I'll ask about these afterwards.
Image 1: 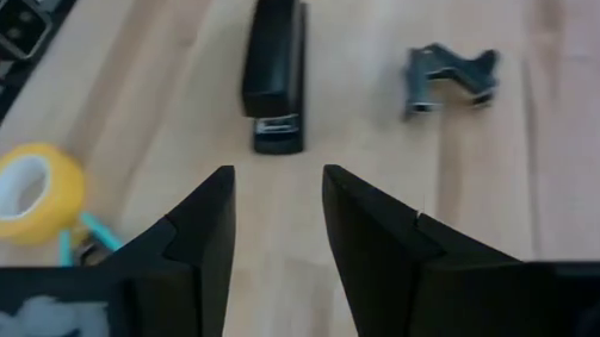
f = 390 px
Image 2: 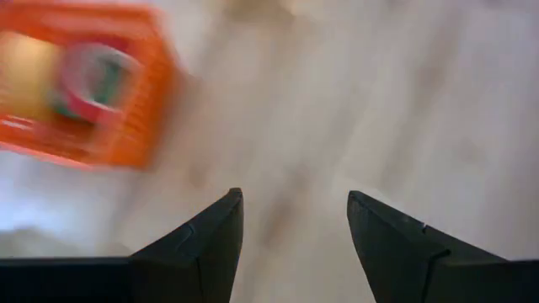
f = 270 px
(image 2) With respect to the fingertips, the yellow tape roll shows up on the left side of the frame.
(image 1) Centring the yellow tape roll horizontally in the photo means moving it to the right.
